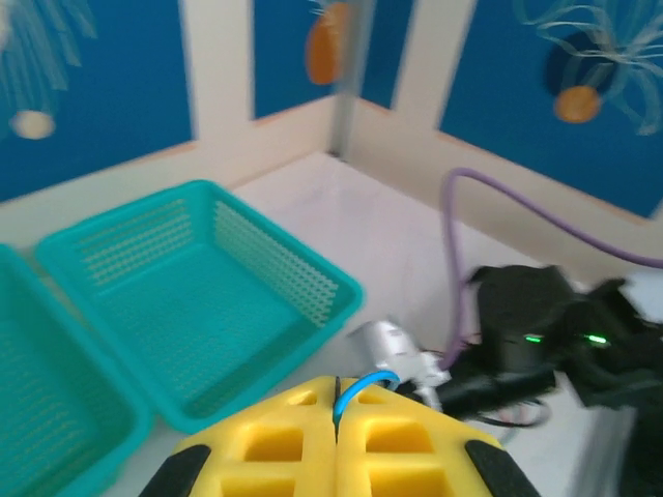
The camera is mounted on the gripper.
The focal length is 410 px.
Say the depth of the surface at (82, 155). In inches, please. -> about 22.1 in
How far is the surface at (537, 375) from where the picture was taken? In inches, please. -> about 12.1 in
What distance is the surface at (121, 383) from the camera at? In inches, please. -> about 14.7 in
